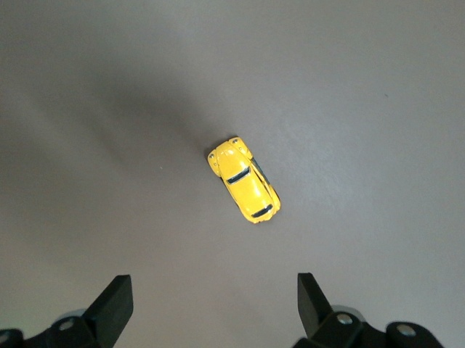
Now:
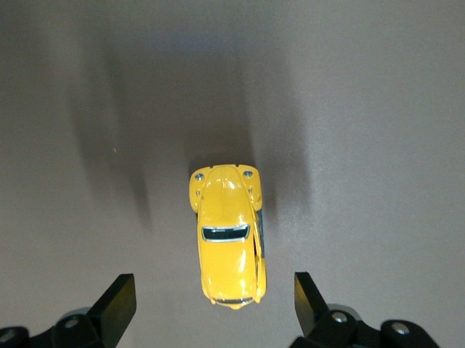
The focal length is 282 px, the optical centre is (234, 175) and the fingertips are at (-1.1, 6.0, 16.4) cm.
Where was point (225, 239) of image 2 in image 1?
[240, 178]
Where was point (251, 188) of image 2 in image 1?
[240, 146]
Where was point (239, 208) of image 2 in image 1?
[239, 159]
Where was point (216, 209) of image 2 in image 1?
[228, 167]
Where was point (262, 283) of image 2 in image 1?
[275, 196]
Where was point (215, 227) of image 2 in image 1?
[232, 176]
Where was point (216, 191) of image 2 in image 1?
[224, 158]
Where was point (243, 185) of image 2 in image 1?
[236, 148]
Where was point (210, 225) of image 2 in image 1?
[229, 177]
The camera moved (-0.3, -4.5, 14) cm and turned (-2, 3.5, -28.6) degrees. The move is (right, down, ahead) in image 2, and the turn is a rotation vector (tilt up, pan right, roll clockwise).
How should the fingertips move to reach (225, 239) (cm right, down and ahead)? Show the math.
In image 1: (240, 178)
Lens distortion: small
With the camera's turn undone = (240, 178) rotated by (2, -3.5, 28.6) degrees = (224, 167)
Parallax in y = 167 - 239 = -72 px
Pixels from centre = 167 - 175 = -8 px
Depth = (focal length × move down - pixels from centre × move ahead) / parallax = (282 × (-4.5) - (-8) × 14) / (-72) = (-1269 - (-112)) / (-72) = -1157 / (-72) = 16.1 cm
Right of the camera = (x - centre x) × depth / focal length = (225 - 234) × 16.1 / 282 = -0.5 cm
Down from the camera = (y - centre y) × depth / focal length = (239 - 175) × 16.1 / 282 = 3.7 cm
From the fingertips = (right, down, depth) - fingertips = (-0.5, 3.7, 16.1) - (-1.1, 6.0, 16.4) = (0.6, -2.3, -0.3) cm
Would closing now pinch that exact spot? no
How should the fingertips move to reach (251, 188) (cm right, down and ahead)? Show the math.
In image 1: (240, 146)
Lens distortion: small
With the camera's turn undone = (240, 146) rotated by (2, -3.5, 28.6) degrees = (239, 139)
Parallax in y = 139 - 188 = -49 px
Pixels from centre = 139 - 175 = -36 px
Depth = (focal length × move down - pixels from centre × move ahead) / parallax = (282 × (-4.5) - (-36) × 14) / (-49) = (-1269 - (-504)) / (-49) = -765 / (-49) = 15.6 cm
Right of the camera = (x - centre x) × depth / focal length = (251 - 234) × 15.6 / 282 = 0.9 cm
Down from the camera = (y - centre y) × depth / focal length = (188 - 175) × 15.6 / 282 = 0.7 cm
From the fingertips = (right, down, depth) - fingertips = (0.9, 0.7, 15.6) - (-1.1, 6.0, 16.4) = (2.0, -5.3, -0.8) cm
Would closing now pinch that exact spot? no
